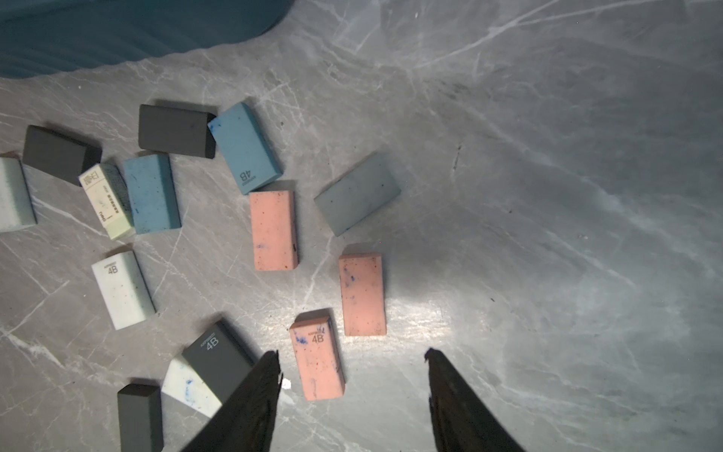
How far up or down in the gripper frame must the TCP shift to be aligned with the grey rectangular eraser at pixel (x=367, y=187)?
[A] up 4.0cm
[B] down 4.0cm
[A] up 4.0cm
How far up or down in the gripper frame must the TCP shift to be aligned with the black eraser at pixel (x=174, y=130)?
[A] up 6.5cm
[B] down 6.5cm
[A] up 6.5cm
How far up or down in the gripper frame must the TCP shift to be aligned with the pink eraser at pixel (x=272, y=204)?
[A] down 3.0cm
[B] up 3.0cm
[B] up 3.0cm
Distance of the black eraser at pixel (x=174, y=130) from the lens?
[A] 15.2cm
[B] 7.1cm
[A] 15.2cm
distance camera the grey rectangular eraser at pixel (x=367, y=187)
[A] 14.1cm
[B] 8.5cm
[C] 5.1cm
[A] 14.1cm
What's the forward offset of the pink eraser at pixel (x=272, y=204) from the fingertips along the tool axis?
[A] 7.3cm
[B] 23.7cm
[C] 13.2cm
[A] 7.3cm
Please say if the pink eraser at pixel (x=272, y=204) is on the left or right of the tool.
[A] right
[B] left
[B] left
